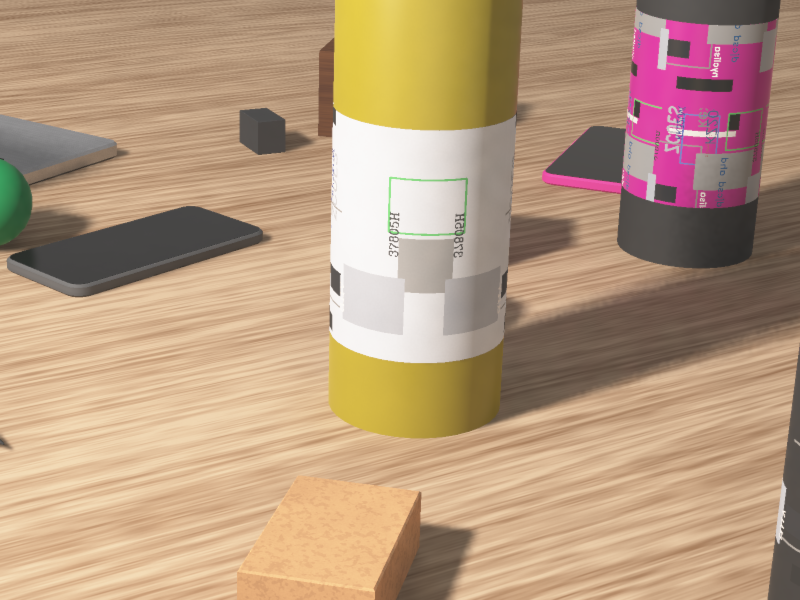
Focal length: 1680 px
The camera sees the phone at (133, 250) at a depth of 103.6 cm.
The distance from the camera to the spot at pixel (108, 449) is 79.8 cm.
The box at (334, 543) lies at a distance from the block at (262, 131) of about 64.3 cm.
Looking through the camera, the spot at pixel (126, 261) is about 101.7 cm away.
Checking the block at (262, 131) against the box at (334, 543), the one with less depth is the box.
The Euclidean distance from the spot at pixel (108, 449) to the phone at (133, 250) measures 26.0 cm.
